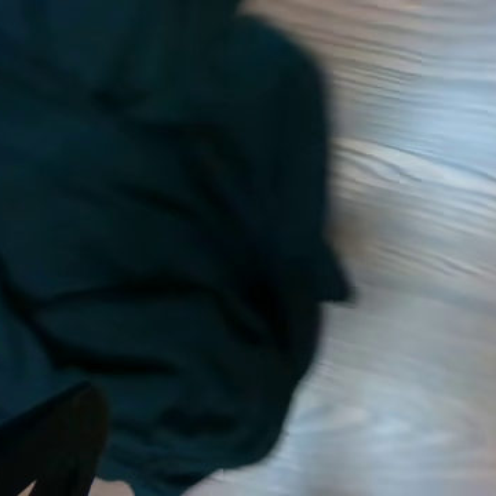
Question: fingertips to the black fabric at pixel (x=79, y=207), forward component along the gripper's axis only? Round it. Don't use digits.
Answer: Seventeen centimetres.

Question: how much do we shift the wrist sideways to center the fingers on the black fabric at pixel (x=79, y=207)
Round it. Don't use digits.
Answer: Left thirteen centimetres.

